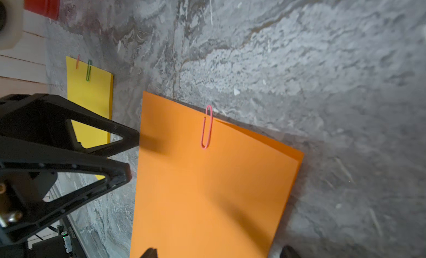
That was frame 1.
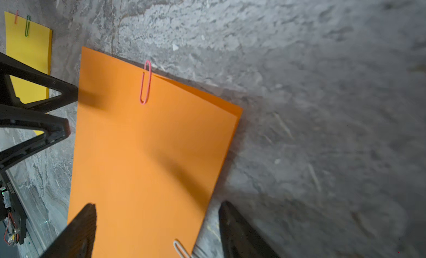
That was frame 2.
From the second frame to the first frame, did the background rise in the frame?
no
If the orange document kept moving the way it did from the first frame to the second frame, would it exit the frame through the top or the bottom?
the top
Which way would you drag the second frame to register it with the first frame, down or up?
down
